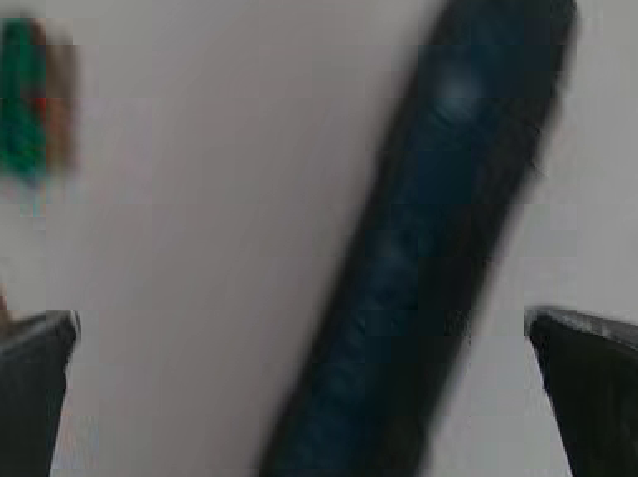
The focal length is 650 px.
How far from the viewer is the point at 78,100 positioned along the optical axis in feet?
0.676

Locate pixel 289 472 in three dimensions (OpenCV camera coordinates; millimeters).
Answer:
(-7, 57, 153)

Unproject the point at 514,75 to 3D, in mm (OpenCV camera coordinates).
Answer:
(48, -40, 166)

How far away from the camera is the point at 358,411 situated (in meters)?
0.154

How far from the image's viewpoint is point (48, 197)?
20.1cm

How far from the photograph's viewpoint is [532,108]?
0.168 meters

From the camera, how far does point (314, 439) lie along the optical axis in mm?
154

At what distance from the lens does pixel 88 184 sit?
0.201m

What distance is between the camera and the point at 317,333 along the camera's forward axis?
0.551ft

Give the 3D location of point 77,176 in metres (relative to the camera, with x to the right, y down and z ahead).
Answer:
(-0.078, -0.020, 0.202)

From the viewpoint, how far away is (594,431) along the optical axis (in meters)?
0.085

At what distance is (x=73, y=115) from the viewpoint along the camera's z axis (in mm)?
205

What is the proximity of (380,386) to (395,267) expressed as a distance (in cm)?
2.9
